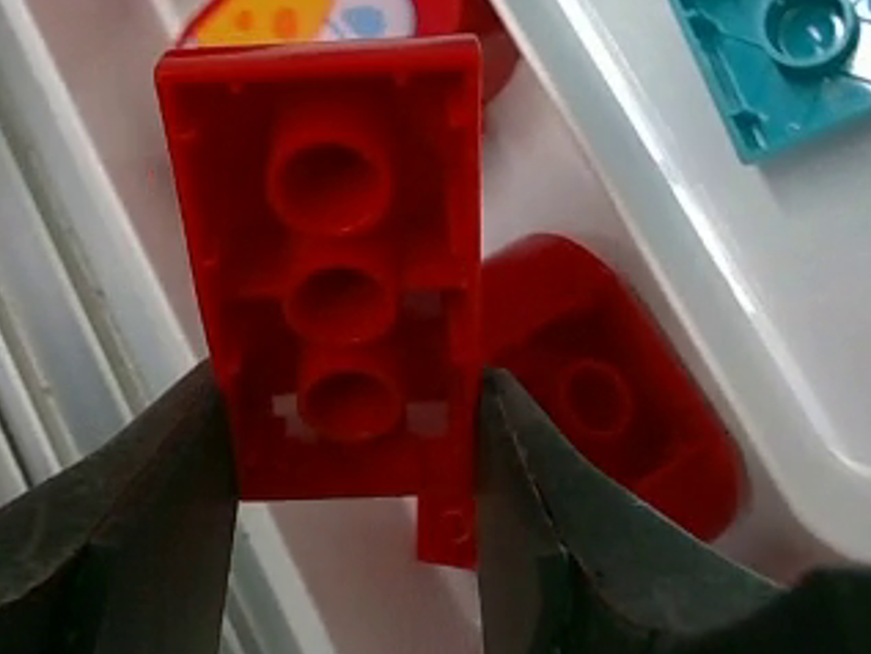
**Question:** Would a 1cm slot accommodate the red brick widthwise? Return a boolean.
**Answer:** false

